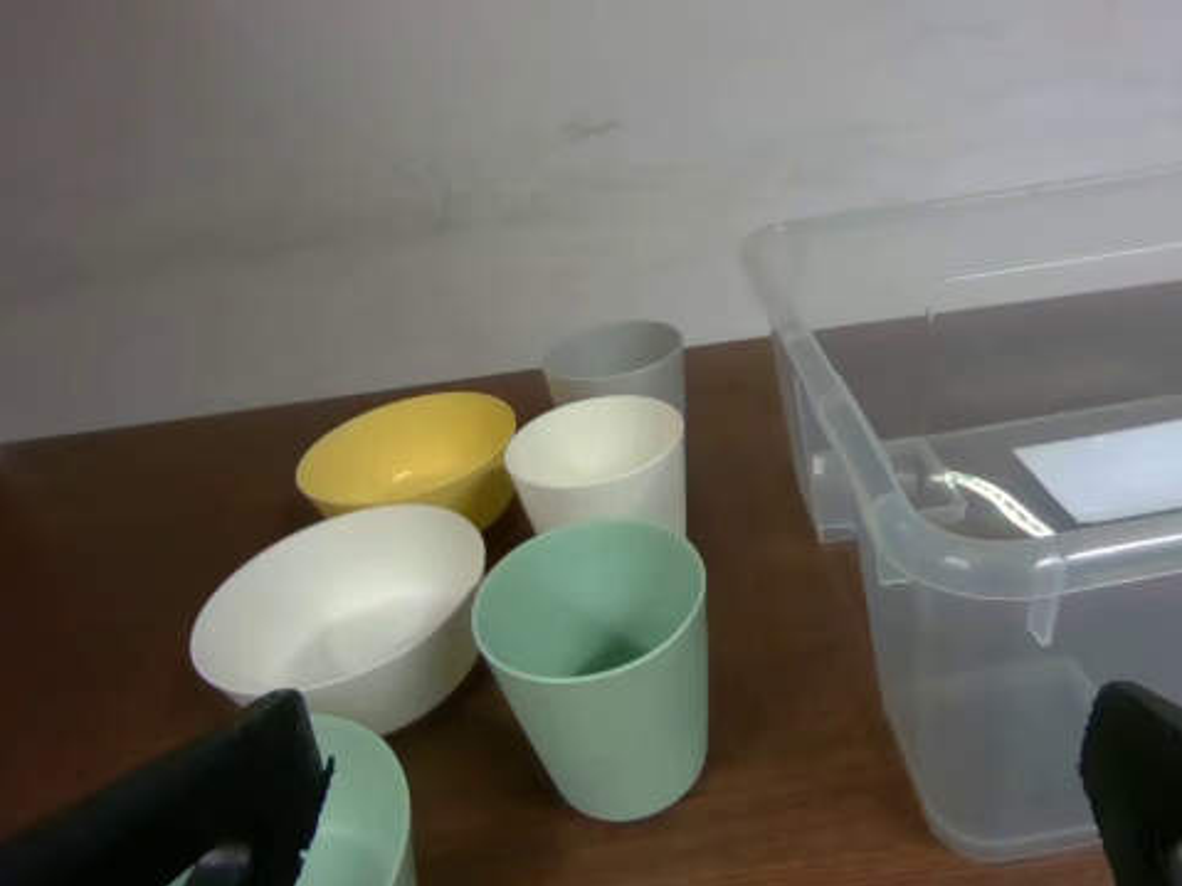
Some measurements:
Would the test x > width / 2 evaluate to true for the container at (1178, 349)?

yes

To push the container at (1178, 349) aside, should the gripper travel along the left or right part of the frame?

right

